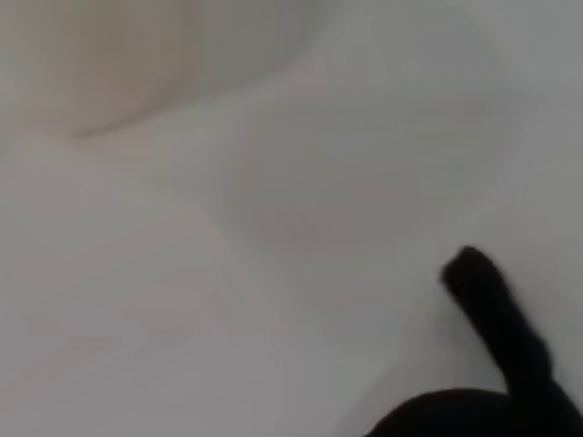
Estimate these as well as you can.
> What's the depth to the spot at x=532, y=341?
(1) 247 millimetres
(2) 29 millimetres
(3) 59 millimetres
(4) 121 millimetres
(1) 247 millimetres
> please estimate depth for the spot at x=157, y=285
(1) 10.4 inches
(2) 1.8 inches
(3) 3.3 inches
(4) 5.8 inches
(1) 10.4 inches
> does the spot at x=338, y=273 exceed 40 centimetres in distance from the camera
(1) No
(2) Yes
(1) No
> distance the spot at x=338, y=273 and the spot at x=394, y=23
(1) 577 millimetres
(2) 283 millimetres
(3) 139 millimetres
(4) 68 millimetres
(4) 68 millimetres
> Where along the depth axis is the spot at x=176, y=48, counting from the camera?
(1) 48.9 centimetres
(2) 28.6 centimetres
(2) 28.6 centimetres
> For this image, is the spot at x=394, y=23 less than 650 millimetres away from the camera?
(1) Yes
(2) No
(1) Yes
